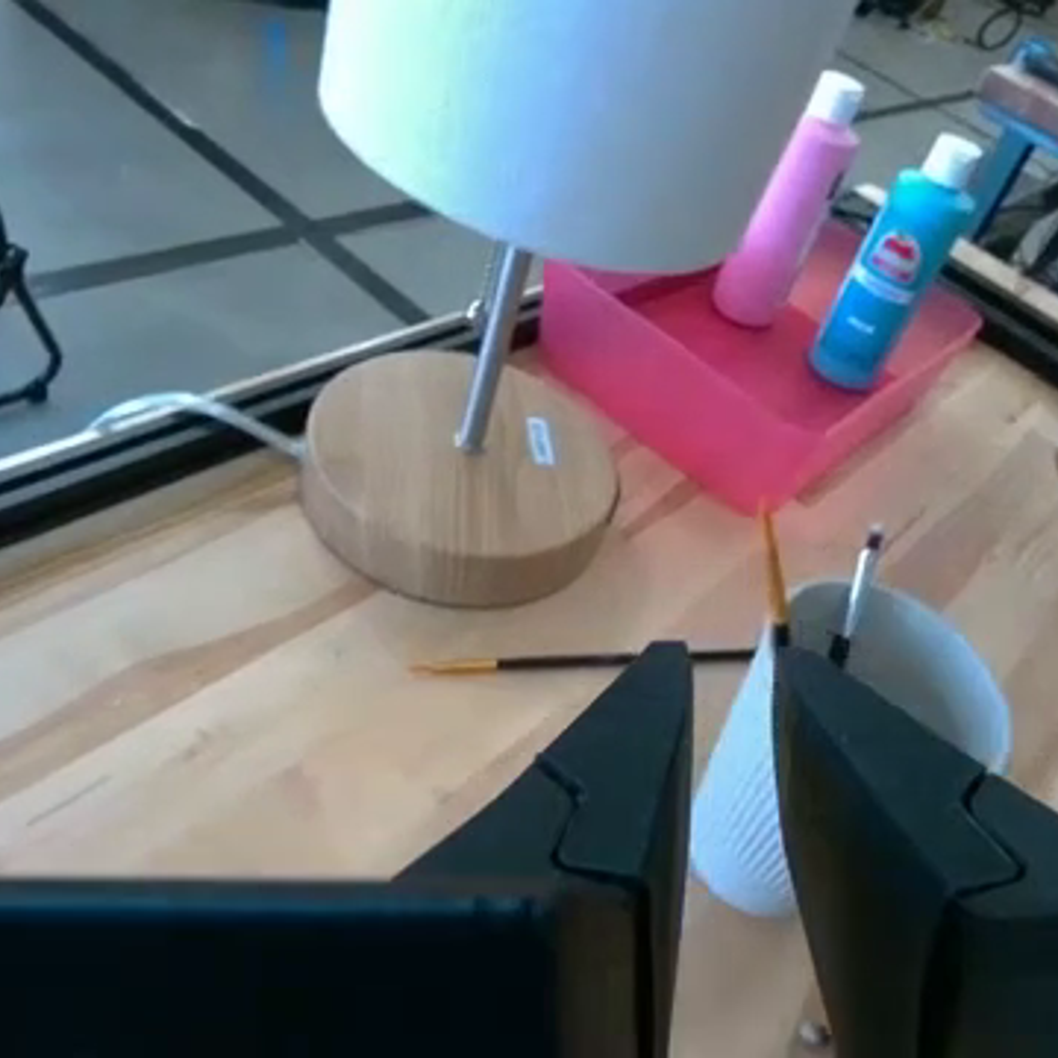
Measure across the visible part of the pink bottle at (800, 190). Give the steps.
True size ≈ 16.6 cm
Edges: (735, 321), (856, 79)
Apparent size = √((856 - 735)² + (321 - 79)²) = 271 px
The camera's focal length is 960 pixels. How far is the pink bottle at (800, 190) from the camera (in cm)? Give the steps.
Depth = focal length × true size / apparent size = 960 × 16.6 / 271 = 58.8 cm
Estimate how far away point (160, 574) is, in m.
0.368
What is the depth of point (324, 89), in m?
0.294
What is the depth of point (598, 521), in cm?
42.0
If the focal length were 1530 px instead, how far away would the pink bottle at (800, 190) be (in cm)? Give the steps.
Depth = focal length × true size / apparent size = 1530 × 16.6 / 271 = 93.7 cm
